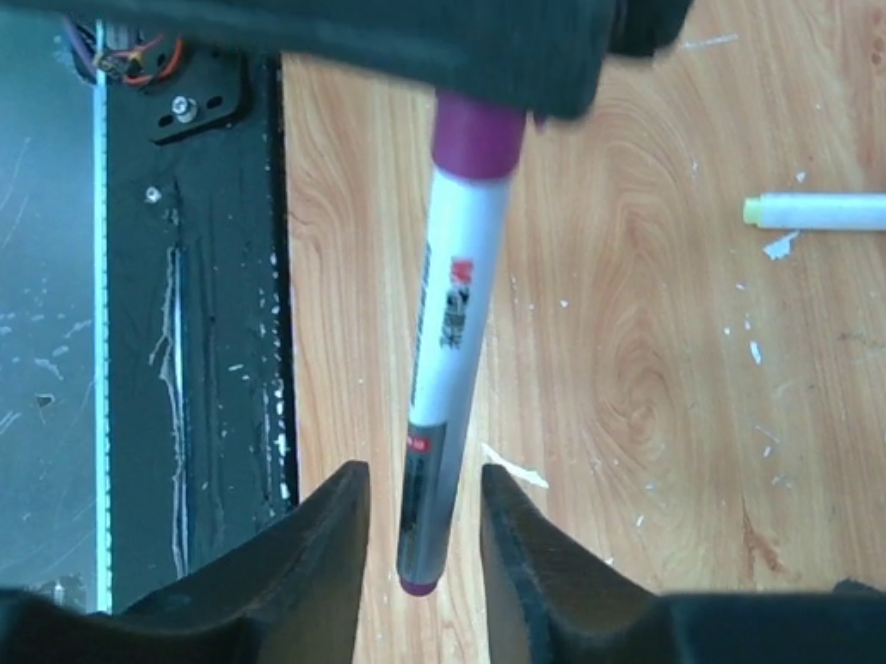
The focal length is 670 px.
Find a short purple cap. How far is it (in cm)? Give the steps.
Pixel: (479, 135)
Edge pixels: (434, 129), (520, 151)
Size in pixels = √((520 − 434)² + (151 − 129)²) = 89 px
Real size ≈ 1.1 cm
Distance from the camera = focal length × real size ÷ size in pixels = 670 × 1.1 ÷ 89 = 8.3 cm
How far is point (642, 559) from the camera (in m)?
0.264
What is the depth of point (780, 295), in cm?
25.5
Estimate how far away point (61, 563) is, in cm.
38.2
